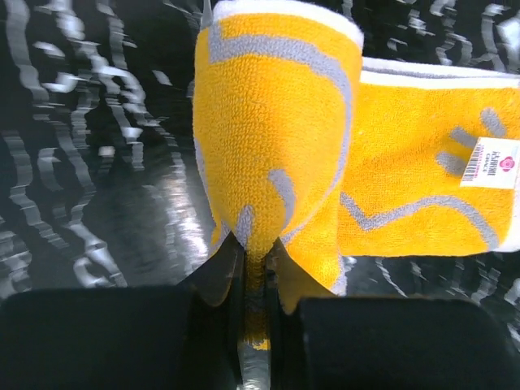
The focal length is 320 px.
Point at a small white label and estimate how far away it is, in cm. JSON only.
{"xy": [493, 164], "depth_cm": 19.0}
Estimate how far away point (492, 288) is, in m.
0.23
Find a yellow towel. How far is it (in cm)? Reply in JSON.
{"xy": [335, 158], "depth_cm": 13.9}
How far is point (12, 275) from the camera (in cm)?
21.8
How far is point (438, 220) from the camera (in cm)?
19.7
